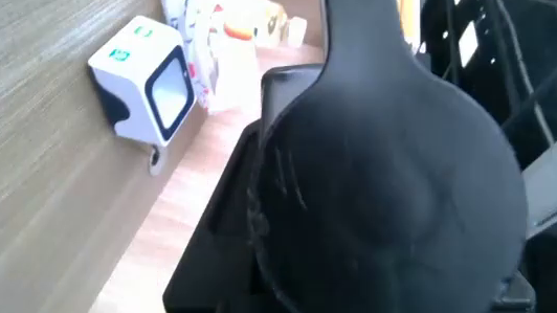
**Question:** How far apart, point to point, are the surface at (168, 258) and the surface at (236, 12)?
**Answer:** Looks like 369 millimeters.

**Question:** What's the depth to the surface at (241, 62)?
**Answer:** Around 583 millimeters.

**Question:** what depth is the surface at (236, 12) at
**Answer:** I'd estimate 448 millimeters.

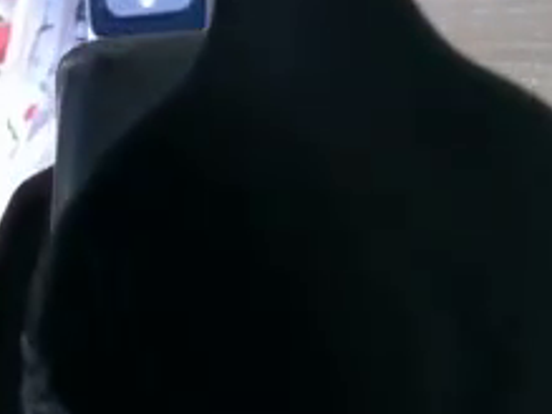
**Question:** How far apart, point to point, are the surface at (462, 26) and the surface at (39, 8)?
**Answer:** Looks like 223 millimeters.

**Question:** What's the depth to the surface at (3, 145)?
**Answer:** Around 478 millimeters.

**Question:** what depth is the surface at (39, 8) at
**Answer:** I'd estimate 446 millimeters.

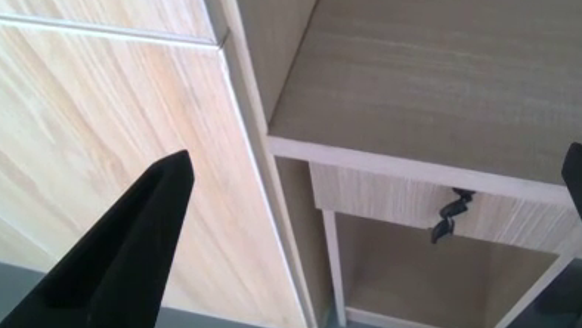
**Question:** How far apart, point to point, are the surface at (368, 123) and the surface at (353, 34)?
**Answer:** Looks like 105 millimeters.

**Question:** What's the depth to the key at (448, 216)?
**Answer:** Around 396 millimeters.

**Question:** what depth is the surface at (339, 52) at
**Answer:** I'd estimate 435 millimeters.

